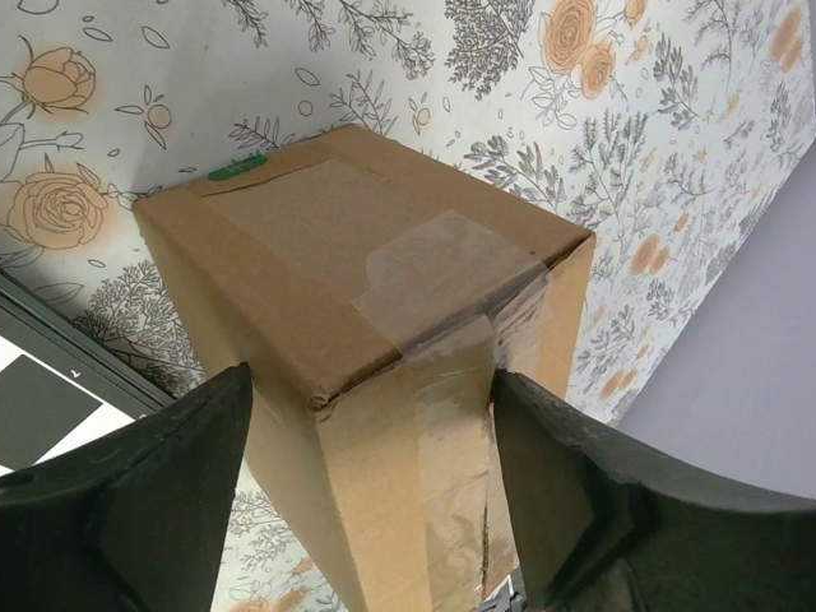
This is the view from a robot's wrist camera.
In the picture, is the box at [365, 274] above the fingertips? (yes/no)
yes
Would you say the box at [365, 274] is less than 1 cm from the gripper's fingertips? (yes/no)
no
